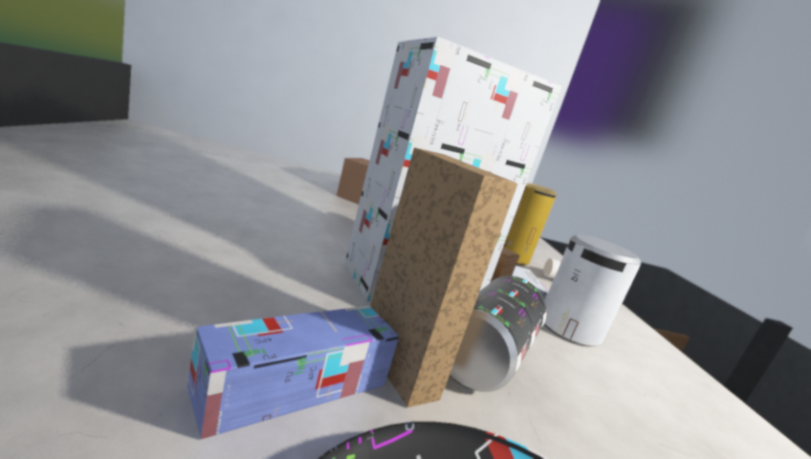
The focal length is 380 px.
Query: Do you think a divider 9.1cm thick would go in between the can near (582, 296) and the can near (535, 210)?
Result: yes
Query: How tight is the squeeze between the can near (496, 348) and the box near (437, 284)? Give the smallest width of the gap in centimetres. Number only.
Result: 1.2
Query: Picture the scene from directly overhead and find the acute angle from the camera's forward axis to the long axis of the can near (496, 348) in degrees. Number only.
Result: 27
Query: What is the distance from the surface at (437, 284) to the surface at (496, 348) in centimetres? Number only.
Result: 7.8
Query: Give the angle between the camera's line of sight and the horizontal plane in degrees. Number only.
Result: 16
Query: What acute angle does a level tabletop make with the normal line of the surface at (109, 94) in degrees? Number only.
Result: 0
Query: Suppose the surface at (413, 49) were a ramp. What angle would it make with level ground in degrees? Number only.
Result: 90
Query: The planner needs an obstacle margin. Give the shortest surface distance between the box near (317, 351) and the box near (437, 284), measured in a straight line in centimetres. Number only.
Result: 0.7
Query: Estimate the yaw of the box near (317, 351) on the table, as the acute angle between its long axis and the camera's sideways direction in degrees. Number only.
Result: 37
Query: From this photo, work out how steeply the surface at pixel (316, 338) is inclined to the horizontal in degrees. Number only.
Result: 0
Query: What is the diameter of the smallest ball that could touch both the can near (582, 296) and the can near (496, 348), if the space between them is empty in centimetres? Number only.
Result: 5.8
